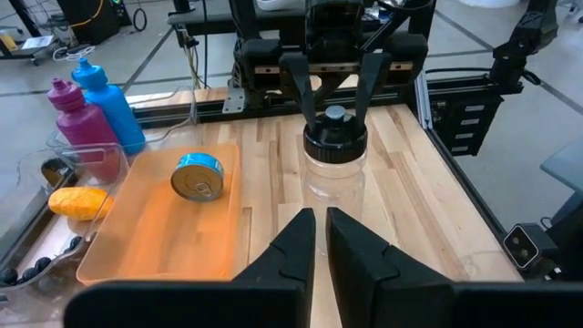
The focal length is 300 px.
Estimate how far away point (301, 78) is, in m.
0.294
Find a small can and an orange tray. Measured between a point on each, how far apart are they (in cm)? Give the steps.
Small can: at (199, 172), depth ≈ 48.1 cm
Orange tray: at (165, 240), depth ≈ 46.5 cm
Difference across the image ≈ 11.9 cm
Depth difference = 48.1 - 46.5 = 1.6 cm
Total distance = √(difference across the image² + depth difference²) = √(11.9² + 1.6²) = 12.0 cm
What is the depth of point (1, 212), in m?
0.522
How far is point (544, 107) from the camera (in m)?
2.130
